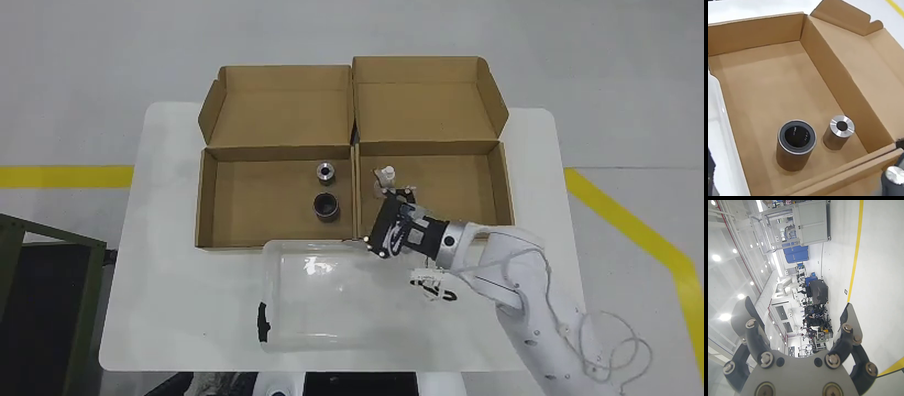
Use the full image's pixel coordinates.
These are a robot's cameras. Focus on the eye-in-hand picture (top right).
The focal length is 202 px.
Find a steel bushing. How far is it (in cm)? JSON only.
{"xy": [840, 133], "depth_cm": 30.4}
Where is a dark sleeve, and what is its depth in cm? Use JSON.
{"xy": [794, 148], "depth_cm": 25.7}
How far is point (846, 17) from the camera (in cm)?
46.4
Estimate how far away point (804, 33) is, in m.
0.437
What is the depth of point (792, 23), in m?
0.422
